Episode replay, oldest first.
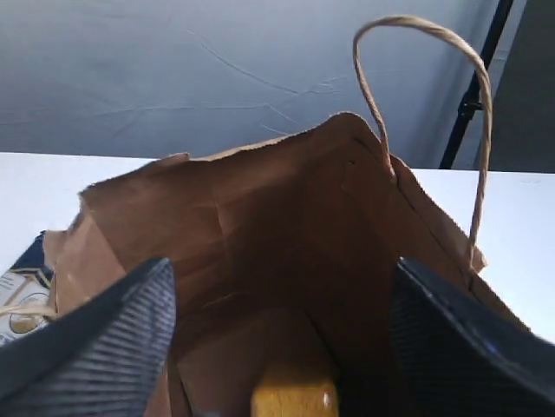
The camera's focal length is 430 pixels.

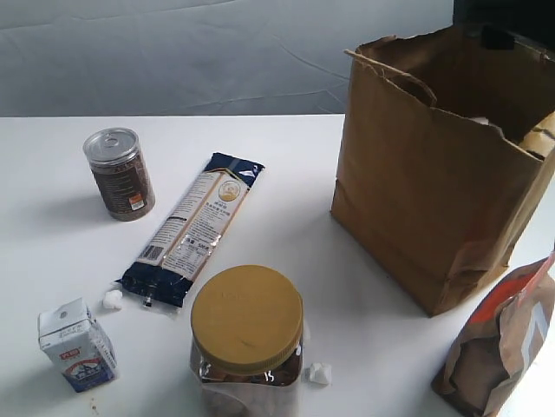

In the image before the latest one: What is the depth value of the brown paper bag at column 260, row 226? about 34.2 centimeters
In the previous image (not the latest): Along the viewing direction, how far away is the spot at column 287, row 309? about 41.0 centimeters
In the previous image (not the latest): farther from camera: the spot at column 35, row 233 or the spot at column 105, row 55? the spot at column 105, row 55
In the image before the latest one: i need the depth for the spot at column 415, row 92 about 81.3 centimeters
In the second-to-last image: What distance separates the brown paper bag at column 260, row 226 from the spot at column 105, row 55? about 59.9 centimeters
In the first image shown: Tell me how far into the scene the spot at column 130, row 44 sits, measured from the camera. about 76.6 centimeters
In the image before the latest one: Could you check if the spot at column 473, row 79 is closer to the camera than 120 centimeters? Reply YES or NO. YES
